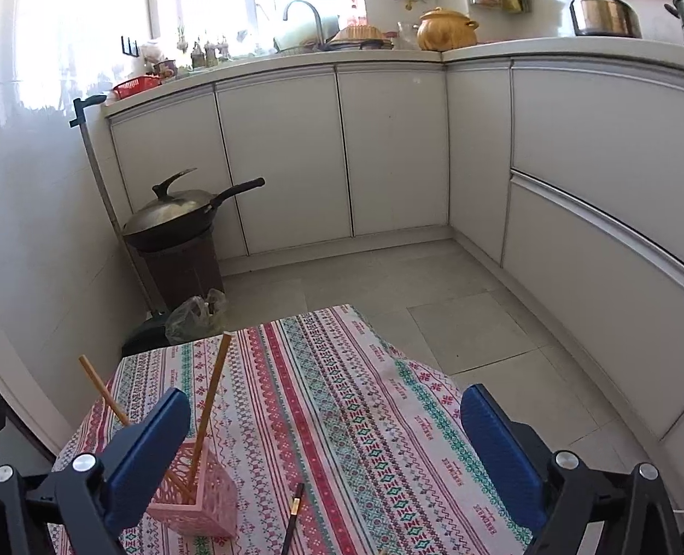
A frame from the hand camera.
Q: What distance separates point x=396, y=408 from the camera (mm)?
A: 406 mm
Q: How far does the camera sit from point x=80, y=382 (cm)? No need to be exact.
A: 61 cm
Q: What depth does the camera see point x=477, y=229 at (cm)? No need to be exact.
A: 113 cm
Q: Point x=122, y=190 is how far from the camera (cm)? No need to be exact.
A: 100 cm
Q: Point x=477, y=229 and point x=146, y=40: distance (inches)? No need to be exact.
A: 70 in
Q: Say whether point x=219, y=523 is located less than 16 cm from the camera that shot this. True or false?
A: false
